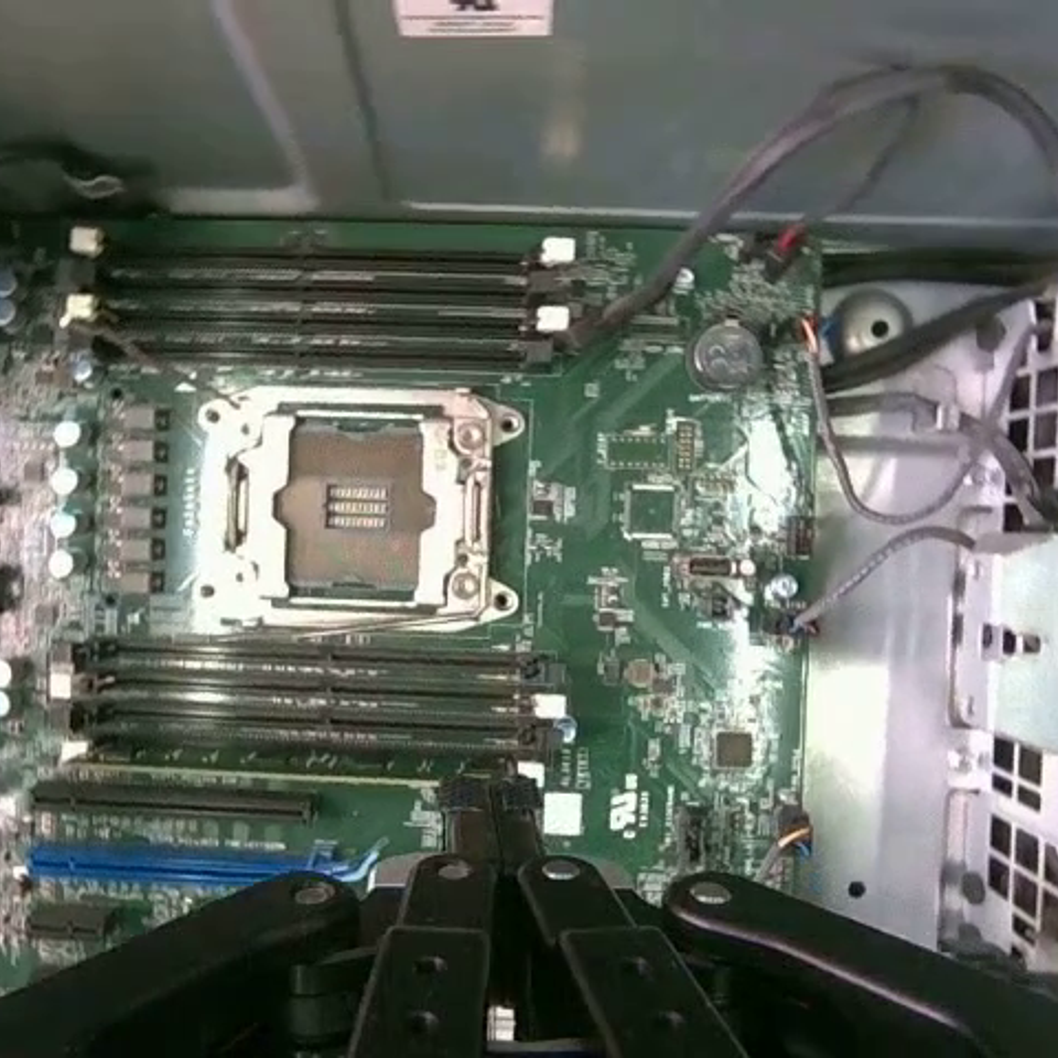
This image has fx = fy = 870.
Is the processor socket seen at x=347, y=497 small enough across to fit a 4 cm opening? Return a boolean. false
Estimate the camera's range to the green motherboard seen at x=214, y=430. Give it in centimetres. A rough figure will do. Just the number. 28
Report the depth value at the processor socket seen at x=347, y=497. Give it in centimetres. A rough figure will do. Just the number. 28
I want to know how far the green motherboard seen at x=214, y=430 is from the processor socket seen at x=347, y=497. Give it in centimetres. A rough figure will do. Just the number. 5
